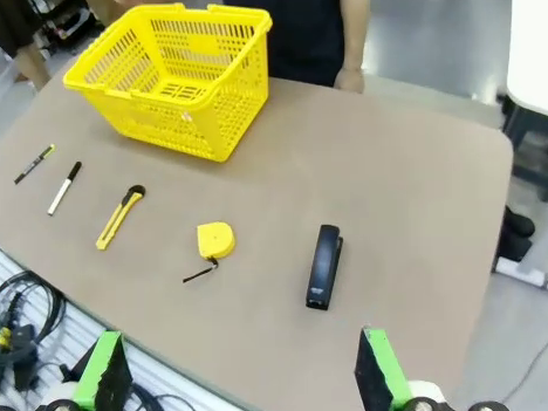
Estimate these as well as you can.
Input: what is distance of pixel column 293, row 5 to the camera
Tell me briefly.
Output: Depth: 0.876 m.
Input: what is distance of pixel column 63, row 112 to the camera
Tell me briefly.
Output: Depth: 0.985 m.
Input: what is distance of pixel column 143, row 383 to the camera
Tell me briefly.
Output: Depth: 0.719 m.
Input: what is distance of pixel column 223, row 383 to the camera
Tell me briefly.
Output: Depth: 0.560 m.
Input: what is distance of pixel column 396, row 67 to the camera
Tell me briefly.
Output: Depth: 2.190 m.
